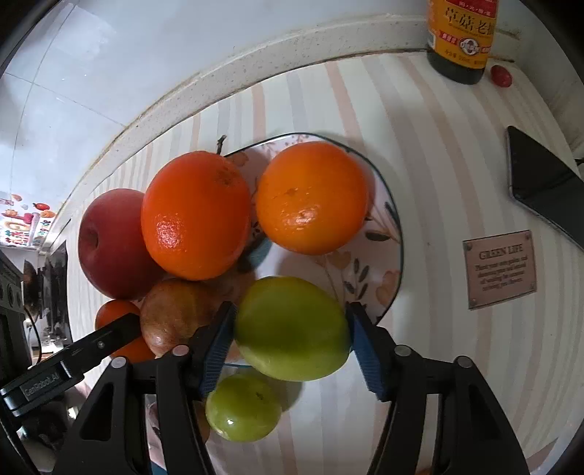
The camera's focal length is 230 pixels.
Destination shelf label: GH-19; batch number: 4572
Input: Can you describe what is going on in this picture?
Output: A black two-fingered gripper is holding a round green fruit above a plate on a striped surface. Other fruit in orange, red and green sits on and around the plate. A dark phone-like object, a small brownish tag and the lower part of a container are also on the surface.
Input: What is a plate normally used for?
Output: Serving or holding food
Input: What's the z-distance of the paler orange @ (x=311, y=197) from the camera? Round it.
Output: In camera coordinates, the paler orange @ (x=311, y=197) has a depth of 10 cm.
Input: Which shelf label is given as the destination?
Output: GH-19
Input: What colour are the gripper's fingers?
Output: The gripper's fingers are black.
